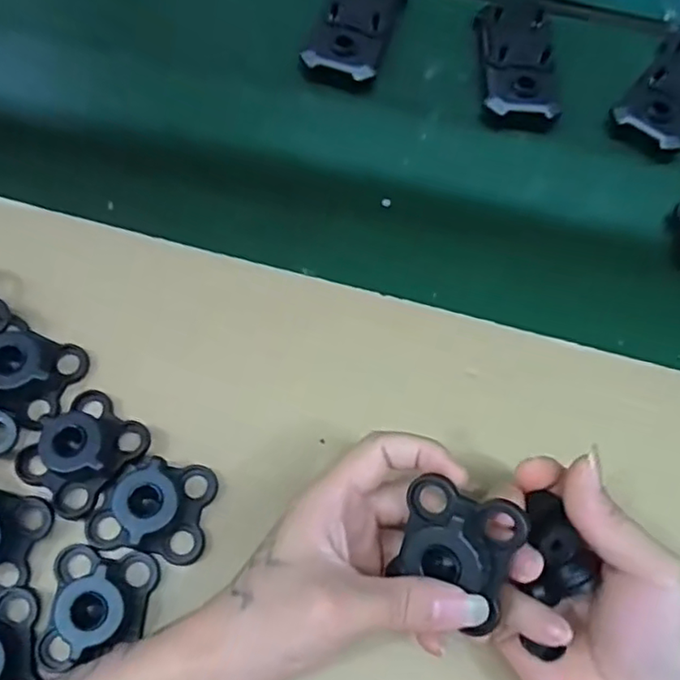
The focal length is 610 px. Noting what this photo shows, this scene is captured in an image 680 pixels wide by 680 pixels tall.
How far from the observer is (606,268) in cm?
42.1

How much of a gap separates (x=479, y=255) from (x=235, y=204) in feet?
0.538

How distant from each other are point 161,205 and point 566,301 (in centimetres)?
27.0

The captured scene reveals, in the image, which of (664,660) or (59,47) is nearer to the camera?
(664,660)

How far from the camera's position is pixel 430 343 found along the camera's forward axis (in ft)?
1.144

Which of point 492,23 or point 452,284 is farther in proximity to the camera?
point 492,23

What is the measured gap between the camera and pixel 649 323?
402mm

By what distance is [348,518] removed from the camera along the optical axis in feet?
0.809

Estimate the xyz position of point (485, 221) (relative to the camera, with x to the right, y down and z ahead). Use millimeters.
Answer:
(96, -75, 429)

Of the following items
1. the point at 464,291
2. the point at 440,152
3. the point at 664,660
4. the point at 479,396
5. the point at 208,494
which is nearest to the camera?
the point at 664,660

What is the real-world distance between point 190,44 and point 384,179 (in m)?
0.186

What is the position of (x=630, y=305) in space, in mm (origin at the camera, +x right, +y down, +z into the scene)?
(185, -19, 408)

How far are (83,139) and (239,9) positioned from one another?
161 mm

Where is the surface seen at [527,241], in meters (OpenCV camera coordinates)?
(0.123, -0.062, 0.427)

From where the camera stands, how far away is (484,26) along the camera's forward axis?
0.489 m

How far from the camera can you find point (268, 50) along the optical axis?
48.0cm

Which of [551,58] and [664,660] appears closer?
[664,660]

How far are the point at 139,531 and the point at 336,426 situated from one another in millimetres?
117

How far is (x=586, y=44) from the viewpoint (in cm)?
48.7

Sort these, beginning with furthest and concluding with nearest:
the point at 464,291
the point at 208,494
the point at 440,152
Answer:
the point at 440,152
the point at 464,291
the point at 208,494

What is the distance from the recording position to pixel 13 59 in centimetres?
46.4

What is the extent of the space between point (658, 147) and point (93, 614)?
1.512 ft

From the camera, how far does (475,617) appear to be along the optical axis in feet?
0.724
